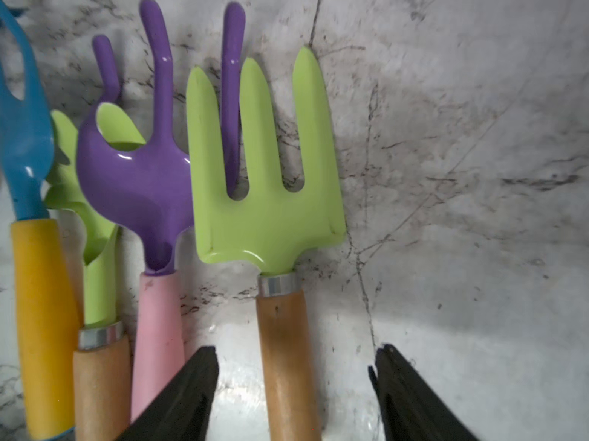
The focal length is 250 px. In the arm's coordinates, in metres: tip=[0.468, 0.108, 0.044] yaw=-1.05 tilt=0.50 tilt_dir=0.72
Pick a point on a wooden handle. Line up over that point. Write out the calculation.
Wooden handle: at (294, 420)
Spot straight below the gripper: (300, 347)
Error right in the image ≈ -0.003 m
Error up in the image ≈ -0.029 m
Image right, in the arm's axes = (cos(yaw), sin(yaw)) = (cos(-1.05), sin(-1.05)) = (0.498, -0.867)
Image up, in the arm's axes = (-sin(yaw), cos(yaw)) = (0.867, 0.498)
Move = error right × image right + error up × image up = -0.003 × (0.498, -0.867) + (-0.029) × (0.867, 0.498) = (-0.027, -0.012) m
New position = tip + move = (0.468, 0.108) + (-0.027, -0.012) = (0.441, 0.096) m
Length of the move = √((-0.027)² + (-0.012)²) = 0.030 m
Lined up to begin with (within 0.02 m)? 0.030 ≥ 0.02, so no
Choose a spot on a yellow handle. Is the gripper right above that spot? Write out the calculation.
Yellow handle: at (47, 317)
Spot straight below the gripper: (300, 347)
Error right in the image ≈ -0.127 m
Error up in the image ≈ 0.005 m
Image right, in the arm's axes = (cos(yaw), sin(yaw)) = (cos(-1.05), sin(-1.05)) = (0.498, -0.867)
Image up, in the arm's axes = (-sin(yaw), cos(yaw)) = (0.867, 0.498)
Move = error right × image right + error up × image up = -0.127 × (0.498, -0.867) + 0.005 × (0.867, 0.498) = (-0.059, 0.113) m
New position = tip + move = (0.468, 0.108) + (-0.059, 0.113) = (0.409, 0.221) m
Length of the move = √((-0.059)² + 0.113²) = 0.127 m
Lined up (within 0.02 m)? 0.127 ≥ 0.02, so no
